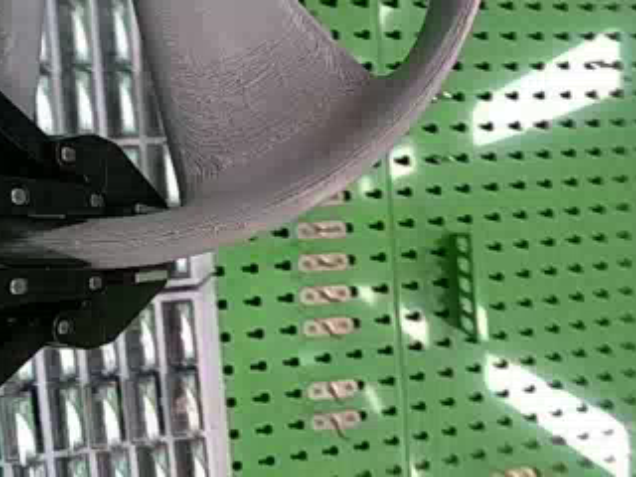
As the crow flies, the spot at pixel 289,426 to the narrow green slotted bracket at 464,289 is 34.0 centimeters.
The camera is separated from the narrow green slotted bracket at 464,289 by 64.0 centimeters.
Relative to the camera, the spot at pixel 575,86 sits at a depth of 70.4 centimeters.
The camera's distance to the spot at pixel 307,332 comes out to 65.8 centimeters.
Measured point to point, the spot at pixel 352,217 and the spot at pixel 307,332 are 19.0 centimeters apart.
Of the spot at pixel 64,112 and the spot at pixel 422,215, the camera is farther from the spot at pixel 422,215.
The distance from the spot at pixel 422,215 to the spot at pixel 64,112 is 49.3 centimeters.
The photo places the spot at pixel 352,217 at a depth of 66.3 centimeters.
